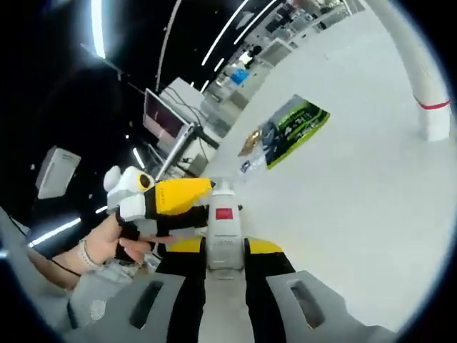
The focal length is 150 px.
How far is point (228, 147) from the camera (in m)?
0.462
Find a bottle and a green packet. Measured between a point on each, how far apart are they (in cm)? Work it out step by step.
Bottle: pixel (223, 232), depth ≈ 10.5 cm
Green packet: pixel (293, 128), depth ≈ 20.6 cm
Offset in the image plane ≈ 15.1 cm
Depth offset = 20.6 - 10.5 = 10.1 cm
Distance = sqrt(offset in the image plane^2 + depth offset^2) = sqrt(15.1^2 + 10.1^2) = 18.2 cm
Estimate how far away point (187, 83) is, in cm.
419.8
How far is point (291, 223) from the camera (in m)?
0.124
